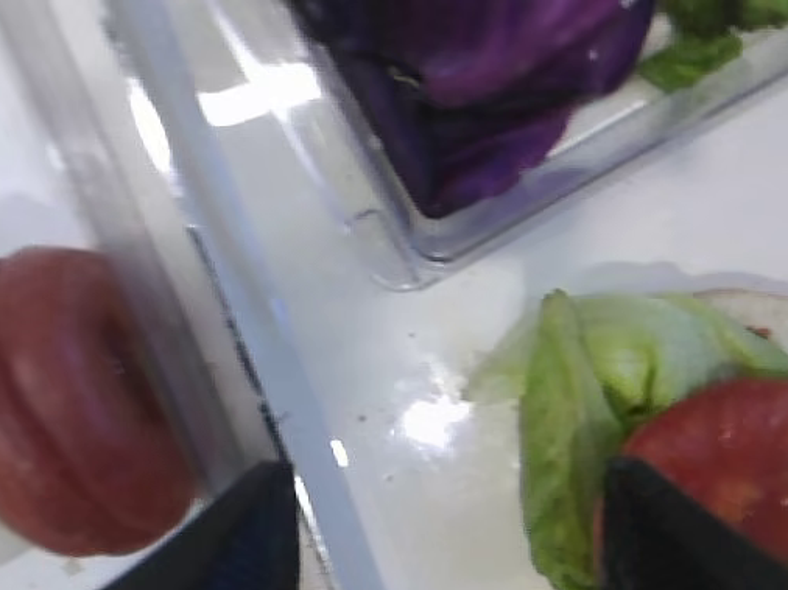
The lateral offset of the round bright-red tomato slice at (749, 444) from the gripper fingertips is 8.0 cm right.
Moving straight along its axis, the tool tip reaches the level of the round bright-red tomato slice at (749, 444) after 7.5 cm.
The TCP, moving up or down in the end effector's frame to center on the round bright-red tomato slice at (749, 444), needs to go 3.0 cm down.
